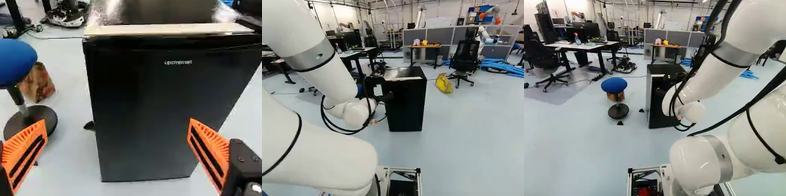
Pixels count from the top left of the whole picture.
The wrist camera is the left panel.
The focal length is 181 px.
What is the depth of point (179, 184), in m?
0.890
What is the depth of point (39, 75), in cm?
120.5
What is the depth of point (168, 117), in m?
0.589
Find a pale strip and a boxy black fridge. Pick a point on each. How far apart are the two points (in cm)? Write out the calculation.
Pale strip: pixel (169, 28), depth ~ 44.9 cm
Boxy black fridge: pixel (161, 104), depth ~ 54.6 cm
Difference across the image ~ 19.9 cm
Depth difference = 54.6 - 44.9 = 9.7 cm
Distance = sqrt(difference across the image**2 + depth difference**2) = sqrt(19.9**2 + 9.7**2) = 22.1 cm
